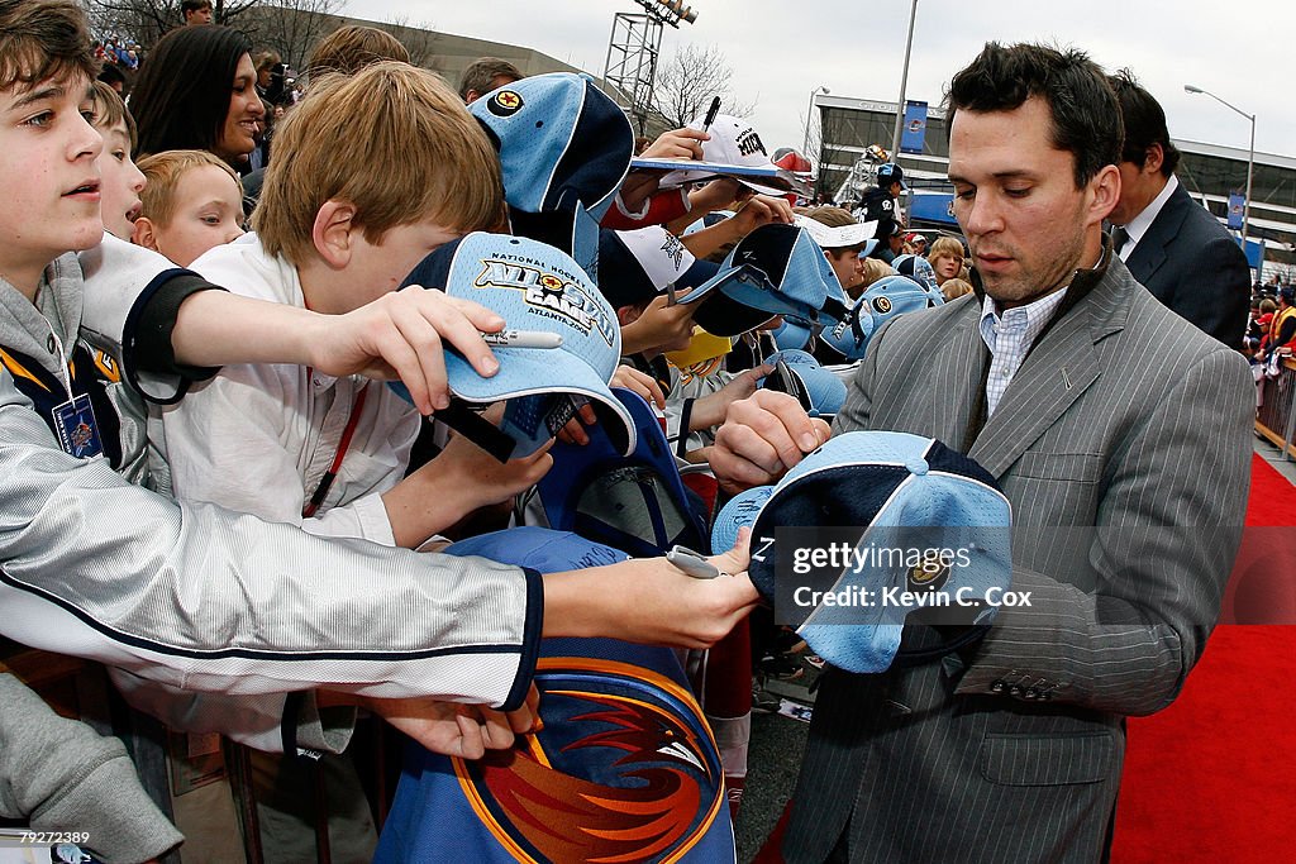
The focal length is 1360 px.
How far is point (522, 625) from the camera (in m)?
0.97
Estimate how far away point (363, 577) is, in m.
0.96
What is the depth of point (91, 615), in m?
0.93
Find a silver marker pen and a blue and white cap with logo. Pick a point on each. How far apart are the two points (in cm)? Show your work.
Silver marker pen: at (523, 339), depth ≈ 93.0 cm
Blue and white cap with logo: at (892, 545), depth ≈ 95.4 cm
Difference across the image ≈ 29.5 cm
Depth difference = 95.4 - 93.0 = 2.4 cm
Distance = √(difference across the image² + depth difference²) = √(29.5² + 2.4²) = 29.6 cm
